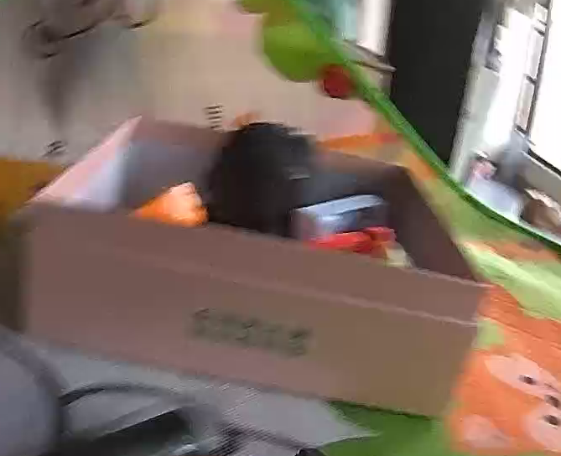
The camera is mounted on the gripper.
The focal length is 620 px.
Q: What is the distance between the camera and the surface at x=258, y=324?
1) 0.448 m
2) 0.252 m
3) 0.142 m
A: 2
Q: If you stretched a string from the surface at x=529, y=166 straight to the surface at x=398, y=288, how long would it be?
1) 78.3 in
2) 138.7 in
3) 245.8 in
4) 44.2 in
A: 2
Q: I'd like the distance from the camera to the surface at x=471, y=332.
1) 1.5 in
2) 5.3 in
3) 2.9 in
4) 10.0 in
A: 4
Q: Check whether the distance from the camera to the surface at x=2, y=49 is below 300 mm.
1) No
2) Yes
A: 1
